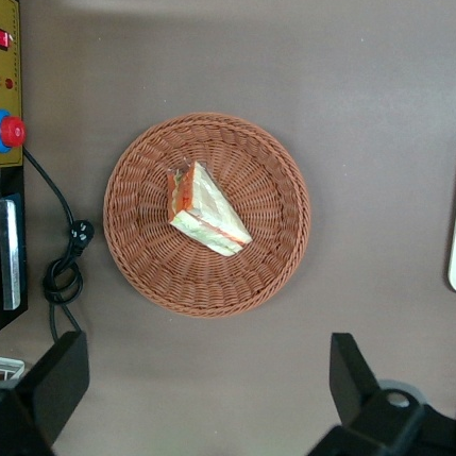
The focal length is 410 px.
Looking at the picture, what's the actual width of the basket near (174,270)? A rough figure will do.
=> 290 mm
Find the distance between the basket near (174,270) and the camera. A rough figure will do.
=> 635 mm
